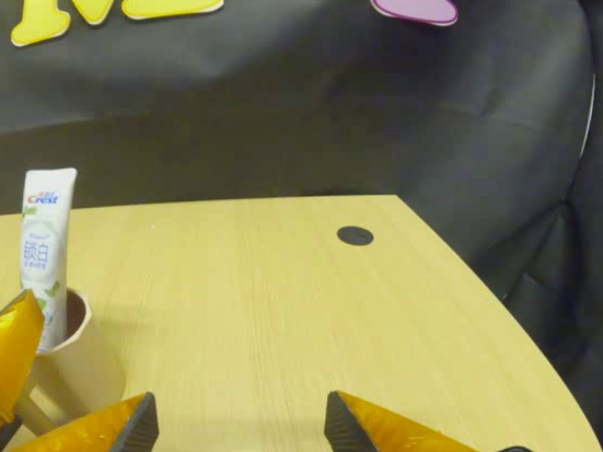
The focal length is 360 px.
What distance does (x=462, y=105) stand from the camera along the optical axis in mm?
543

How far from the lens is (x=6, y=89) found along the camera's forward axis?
39.3 cm

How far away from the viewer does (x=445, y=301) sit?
1.202ft

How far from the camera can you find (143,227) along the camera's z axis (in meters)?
0.48

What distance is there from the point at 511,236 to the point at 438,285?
44.2 cm

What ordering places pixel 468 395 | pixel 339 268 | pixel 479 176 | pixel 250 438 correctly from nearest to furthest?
pixel 250 438 < pixel 468 395 < pixel 339 268 < pixel 479 176

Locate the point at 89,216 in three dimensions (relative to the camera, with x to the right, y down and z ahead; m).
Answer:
(-0.336, -0.028, 0.508)

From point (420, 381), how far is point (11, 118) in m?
0.68

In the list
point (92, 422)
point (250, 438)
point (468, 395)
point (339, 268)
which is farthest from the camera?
point (339, 268)

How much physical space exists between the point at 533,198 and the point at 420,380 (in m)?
0.60

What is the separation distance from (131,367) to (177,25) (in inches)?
18.86

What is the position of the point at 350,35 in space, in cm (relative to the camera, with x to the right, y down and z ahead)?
(8.4, -31.4, 45.5)

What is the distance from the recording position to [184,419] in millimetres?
213

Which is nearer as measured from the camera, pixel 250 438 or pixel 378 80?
pixel 250 438

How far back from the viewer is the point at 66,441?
0.08 metres

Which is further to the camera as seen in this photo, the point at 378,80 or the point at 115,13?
the point at 378,80

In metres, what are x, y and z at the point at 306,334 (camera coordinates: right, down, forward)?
(0.007, 0.108, 0.309)

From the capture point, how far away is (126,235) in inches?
17.83

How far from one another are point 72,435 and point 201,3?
0.54 m

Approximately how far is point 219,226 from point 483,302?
1.171ft

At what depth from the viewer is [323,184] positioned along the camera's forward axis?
0.59m

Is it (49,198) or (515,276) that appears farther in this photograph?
(515,276)

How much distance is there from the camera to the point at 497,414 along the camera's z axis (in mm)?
229
